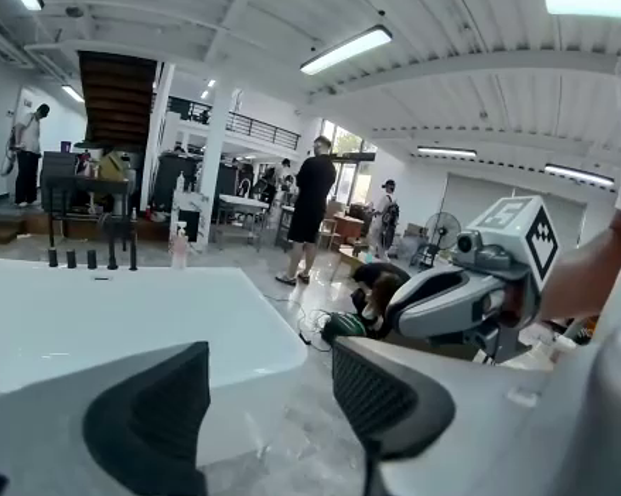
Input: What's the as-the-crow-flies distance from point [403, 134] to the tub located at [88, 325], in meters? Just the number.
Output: 5.37
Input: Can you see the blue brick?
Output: nope
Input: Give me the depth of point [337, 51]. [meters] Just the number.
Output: 1.67
